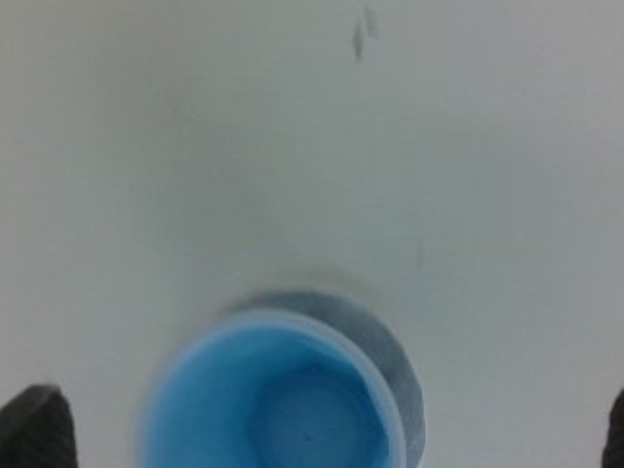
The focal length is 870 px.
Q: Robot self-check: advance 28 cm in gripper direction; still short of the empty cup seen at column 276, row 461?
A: no
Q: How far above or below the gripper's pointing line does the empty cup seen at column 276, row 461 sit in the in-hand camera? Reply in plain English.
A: Relative to where the jaws point in the wrist view, the empty cup seen at column 276, row 461 is 10.3 cm down.
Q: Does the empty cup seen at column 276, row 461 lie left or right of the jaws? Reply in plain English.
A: Measured against the claw, the empty cup seen at column 276, row 461 lies left.
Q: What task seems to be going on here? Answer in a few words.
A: Possibly reaching for a blue cup
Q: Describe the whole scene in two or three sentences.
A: A light blue, round, open container like a cup sits at the bottom of the view on a plain, pale surface, with a grey shadow or rim beside it. Dark gripper tips show at the lower left and right edges, and there are a few small dark marks on the surface near the top.
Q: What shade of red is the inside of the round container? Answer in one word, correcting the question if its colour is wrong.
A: Blue
